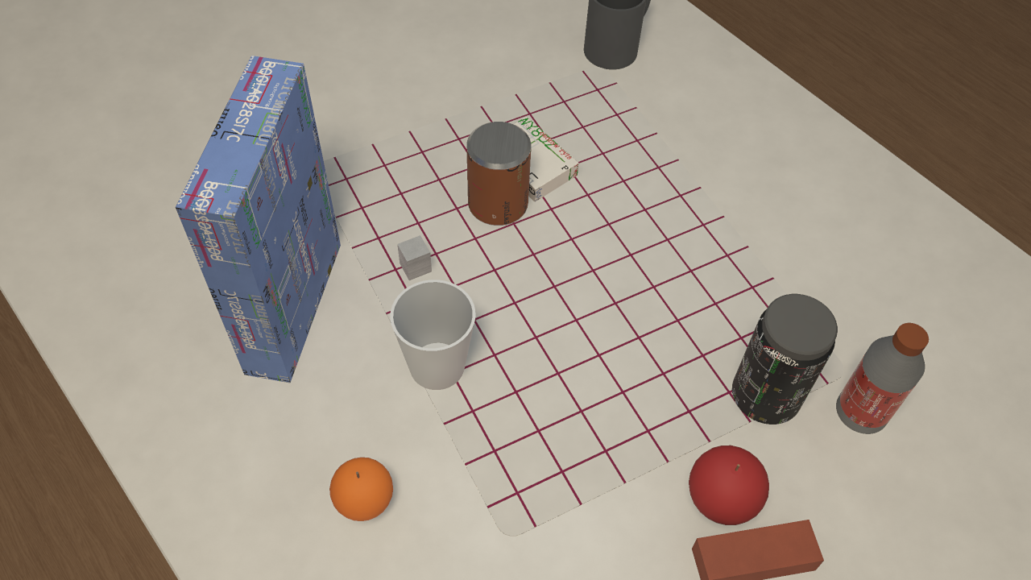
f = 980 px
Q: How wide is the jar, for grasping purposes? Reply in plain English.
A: Somewhere near 7.3 centimeters.
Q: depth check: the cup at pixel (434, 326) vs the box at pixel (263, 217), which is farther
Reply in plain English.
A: the cup
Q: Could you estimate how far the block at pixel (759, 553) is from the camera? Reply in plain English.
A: About 93.2 centimeters.
